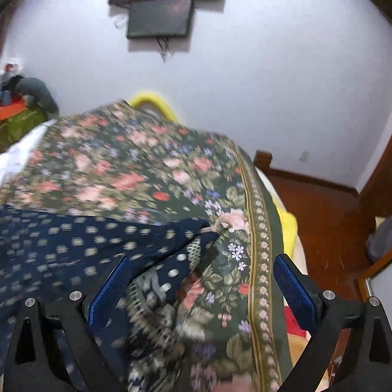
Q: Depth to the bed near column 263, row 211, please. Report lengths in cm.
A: 33.2 cm
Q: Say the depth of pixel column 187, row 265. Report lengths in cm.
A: 20.1 cm
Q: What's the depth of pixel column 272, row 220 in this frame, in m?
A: 0.315 m
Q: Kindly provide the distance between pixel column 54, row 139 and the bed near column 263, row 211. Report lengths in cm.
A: 65.4 cm
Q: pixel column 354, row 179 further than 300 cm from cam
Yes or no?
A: no
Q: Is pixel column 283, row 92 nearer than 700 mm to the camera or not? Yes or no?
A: no
